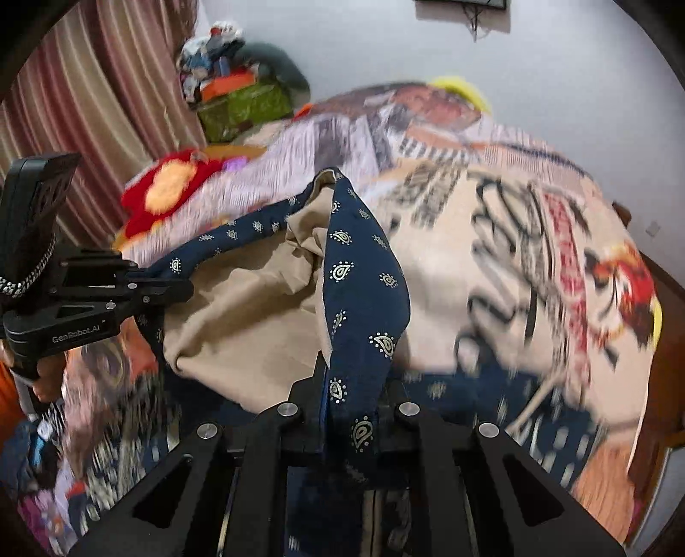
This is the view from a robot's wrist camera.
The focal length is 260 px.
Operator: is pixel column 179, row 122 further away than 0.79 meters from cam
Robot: Yes.
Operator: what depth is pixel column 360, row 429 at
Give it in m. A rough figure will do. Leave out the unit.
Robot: 0.08
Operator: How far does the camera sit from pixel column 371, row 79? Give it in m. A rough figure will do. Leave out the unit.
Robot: 1.04
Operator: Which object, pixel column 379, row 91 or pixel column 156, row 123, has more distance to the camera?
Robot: pixel column 156, row 123
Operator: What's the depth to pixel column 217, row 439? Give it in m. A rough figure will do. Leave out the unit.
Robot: 0.06
